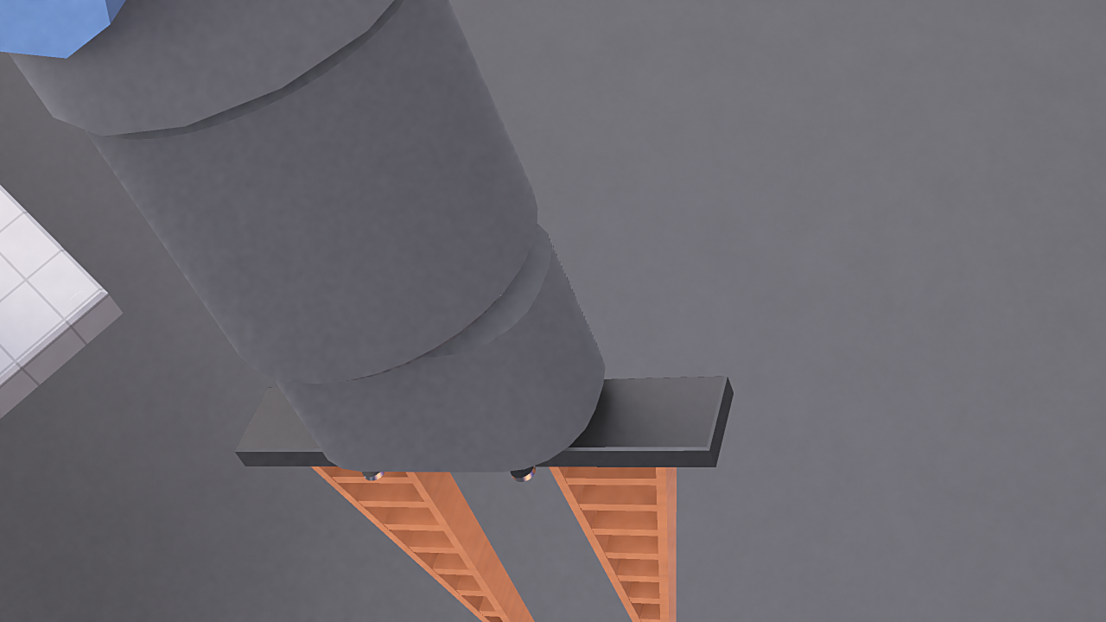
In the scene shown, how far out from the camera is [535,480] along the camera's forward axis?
153.4 cm

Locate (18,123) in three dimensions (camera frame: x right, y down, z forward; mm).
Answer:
(-633, -222, 1704)

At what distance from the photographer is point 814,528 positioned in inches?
59.51

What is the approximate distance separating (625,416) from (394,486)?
0.222ft

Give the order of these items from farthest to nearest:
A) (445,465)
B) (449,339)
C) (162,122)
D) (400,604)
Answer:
(400,604) → (445,465) → (449,339) → (162,122)

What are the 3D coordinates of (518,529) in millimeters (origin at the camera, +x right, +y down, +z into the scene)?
(-37, 230, 1514)

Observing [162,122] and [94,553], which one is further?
[94,553]

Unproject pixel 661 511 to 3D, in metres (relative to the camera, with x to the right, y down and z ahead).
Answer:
(0.022, 0.041, 0.295)

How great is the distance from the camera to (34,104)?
1.714m

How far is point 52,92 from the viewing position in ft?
0.703

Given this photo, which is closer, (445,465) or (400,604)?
(445,465)

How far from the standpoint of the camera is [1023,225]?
1642 mm

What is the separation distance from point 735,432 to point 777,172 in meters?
0.322

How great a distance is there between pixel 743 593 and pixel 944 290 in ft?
1.368

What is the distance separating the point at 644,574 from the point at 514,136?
4.599 ft

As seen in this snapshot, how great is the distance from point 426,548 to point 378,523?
13 mm

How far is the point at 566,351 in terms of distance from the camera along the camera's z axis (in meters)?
0.268

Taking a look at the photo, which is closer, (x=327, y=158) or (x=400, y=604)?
(x=327, y=158)

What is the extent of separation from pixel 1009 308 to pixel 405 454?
1.430 meters

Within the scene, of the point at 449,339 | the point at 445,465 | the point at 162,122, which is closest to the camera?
the point at 162,122

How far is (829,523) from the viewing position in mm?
1513

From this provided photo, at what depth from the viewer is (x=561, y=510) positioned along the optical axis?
4.991ft

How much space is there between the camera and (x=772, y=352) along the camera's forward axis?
5.206 feet
